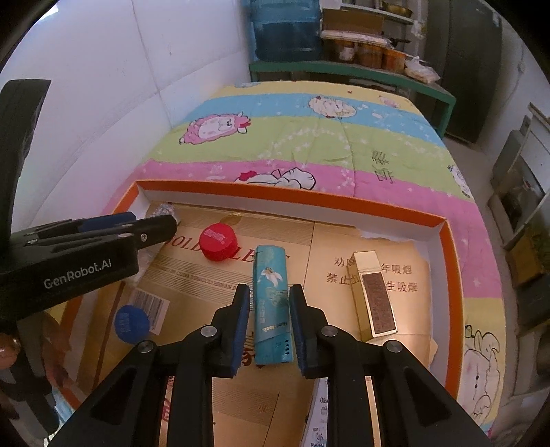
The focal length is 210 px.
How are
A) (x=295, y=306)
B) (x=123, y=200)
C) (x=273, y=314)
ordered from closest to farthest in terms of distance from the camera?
(x=295, y=306)
(x=273, y=314)
(x=123, y=200)

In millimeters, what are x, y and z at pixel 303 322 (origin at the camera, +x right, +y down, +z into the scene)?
(14, 38, 85)

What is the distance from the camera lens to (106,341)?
0.124 meters

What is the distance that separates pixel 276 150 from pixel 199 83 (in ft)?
1.125

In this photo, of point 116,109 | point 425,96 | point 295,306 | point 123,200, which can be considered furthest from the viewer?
point 425,96

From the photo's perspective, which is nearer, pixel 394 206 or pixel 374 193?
pixel 394 206

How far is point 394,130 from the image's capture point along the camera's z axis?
0.270m

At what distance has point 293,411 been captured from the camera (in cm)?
9.7

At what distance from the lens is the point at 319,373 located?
65 mm

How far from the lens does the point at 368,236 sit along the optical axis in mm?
163

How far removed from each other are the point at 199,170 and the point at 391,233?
218 millimetres

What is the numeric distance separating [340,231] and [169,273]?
0.145 m

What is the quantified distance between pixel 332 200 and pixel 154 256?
156 millimetres

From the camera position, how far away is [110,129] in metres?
0.217

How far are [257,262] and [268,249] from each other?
1.3cm

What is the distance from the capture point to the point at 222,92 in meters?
0.436

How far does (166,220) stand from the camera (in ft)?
0.462

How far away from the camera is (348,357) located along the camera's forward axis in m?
0.062

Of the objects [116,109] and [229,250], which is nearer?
[229,250]

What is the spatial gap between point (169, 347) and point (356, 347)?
73mm

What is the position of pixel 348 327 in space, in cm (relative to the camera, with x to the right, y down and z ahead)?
(5.1, 6.1, 12.5)

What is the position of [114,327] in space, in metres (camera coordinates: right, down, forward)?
(-0.133, 0.078, 0.131)
